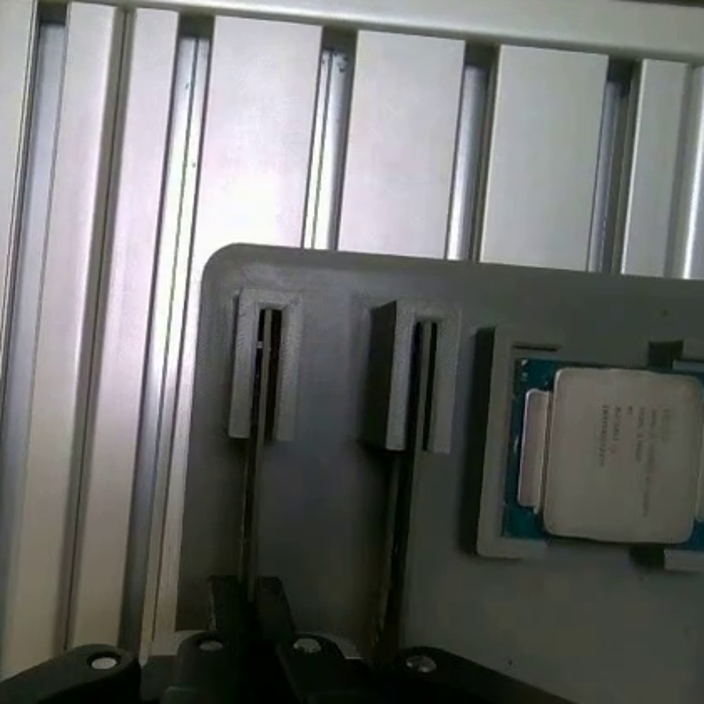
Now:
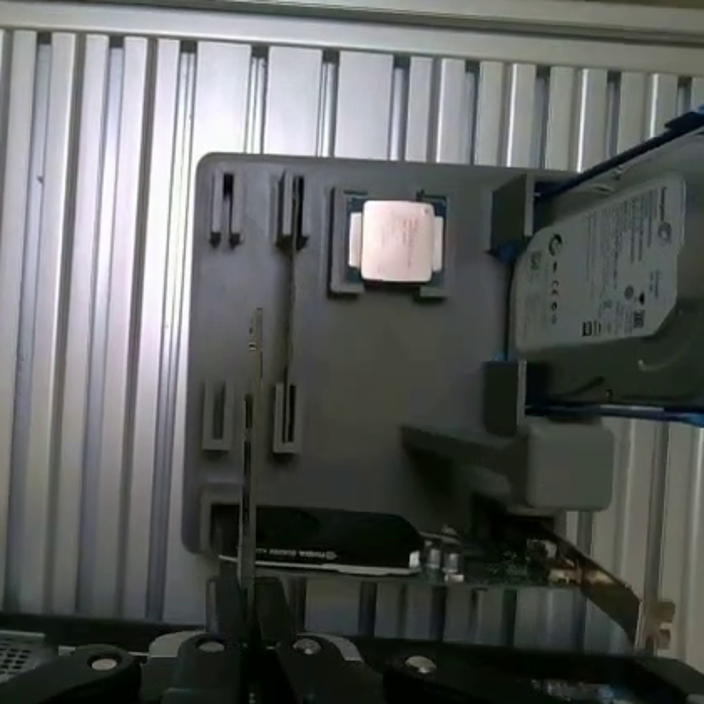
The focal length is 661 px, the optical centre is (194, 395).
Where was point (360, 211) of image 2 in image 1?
[545, 389]
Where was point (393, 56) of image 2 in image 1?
[608, 56]
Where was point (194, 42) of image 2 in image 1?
[209, 17]
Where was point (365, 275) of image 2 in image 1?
[551, 525]
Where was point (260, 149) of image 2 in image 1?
[331, 232]
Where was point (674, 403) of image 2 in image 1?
out of view
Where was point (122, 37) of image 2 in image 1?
[65, 4]
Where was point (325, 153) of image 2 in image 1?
[463, 240]
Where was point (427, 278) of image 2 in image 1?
[682, 536]
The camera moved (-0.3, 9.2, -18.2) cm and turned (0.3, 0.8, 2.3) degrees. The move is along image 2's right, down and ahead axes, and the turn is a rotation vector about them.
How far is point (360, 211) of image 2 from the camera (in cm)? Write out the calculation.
Same point in image 1: (545, 389)
Lens distortion: small
Corrected for the turn = (545, 389) rotated by (-0.3, -0.8, -2.3) degrees = (533, 379)
Shift in x = 533 − 360 = 173 px
Pixels from centre = 533 − 194 = 339 px
Depth = (focal length × move right − pixels from centre × move ahead) / shift = (661 × (-0.3) − 339 × (-18.2)) / 173 = (-198.3 − (-6169.8)) / 173 = 5971.5 / 173 = 34.5 cm
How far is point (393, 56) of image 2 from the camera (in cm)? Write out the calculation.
Same point in image 1: (608, 56)
Lens distortion: small
Corrected for the turn = (608, 56) rotated by (-0.3, -0.8, -2.3) degrees = (581, 47)
Shift in x = 581 − 393 = 188 px
Pixels from centre = 581 − 194 = 387 px
Depth = (focal length × move right − pixels from centre × move ahead) / shift = (661 × (-0.3) − 387 × (-18.2)) / 188 = (-198.3 − (-7043.4)) / 188 = 6845.1 / 188 = 36.4 cm
